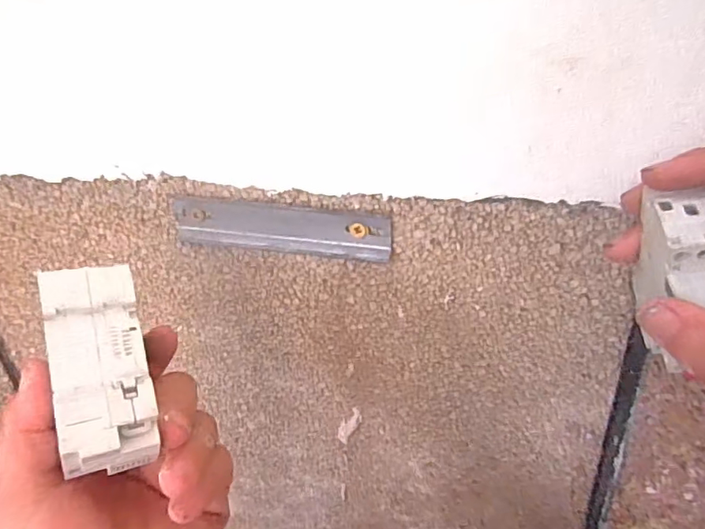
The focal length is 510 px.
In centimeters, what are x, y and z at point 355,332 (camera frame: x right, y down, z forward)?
(0.2, 4.8, 35.6)

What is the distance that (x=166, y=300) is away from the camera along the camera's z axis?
0.386 meters

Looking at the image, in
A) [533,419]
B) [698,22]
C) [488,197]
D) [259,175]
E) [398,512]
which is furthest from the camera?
[398,512]

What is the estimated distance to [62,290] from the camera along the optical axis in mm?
222

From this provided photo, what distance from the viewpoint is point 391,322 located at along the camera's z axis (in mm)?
344

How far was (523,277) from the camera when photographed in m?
0.303

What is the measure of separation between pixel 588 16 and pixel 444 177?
100 mm

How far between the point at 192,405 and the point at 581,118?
0.239 m

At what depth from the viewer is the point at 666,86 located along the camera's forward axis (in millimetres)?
232

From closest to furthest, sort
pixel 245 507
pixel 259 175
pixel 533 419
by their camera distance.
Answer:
pixel 259 175, pixel 533 419, pixel 245 507

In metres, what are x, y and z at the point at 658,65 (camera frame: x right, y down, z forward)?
(0.141, -0.091, 0.230)

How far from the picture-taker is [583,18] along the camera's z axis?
230 millimetres

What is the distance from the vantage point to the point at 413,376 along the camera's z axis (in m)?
0.361

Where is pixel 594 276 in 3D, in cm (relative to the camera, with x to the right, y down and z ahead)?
(14.0, 0.7, 29.0)

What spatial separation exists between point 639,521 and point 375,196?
0.313 m

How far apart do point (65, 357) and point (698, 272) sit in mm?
265

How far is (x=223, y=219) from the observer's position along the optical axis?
334 mm

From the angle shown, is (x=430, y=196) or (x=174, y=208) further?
(x=174, y=208)

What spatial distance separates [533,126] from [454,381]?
18.2cm

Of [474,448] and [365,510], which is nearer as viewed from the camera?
[474,448]

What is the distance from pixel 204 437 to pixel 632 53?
26.8cm

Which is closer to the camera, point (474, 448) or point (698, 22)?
point (698, 22)

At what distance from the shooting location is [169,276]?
373 millimetres
